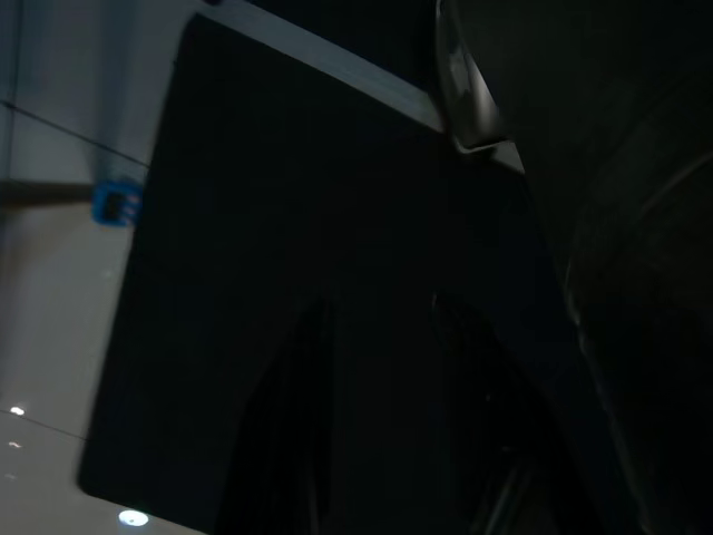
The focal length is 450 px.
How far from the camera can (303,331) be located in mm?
86

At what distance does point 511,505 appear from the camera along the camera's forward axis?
65 millimetres

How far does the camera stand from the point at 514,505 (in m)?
0.065

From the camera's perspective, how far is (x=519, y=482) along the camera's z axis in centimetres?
6.4

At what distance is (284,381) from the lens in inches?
2.88
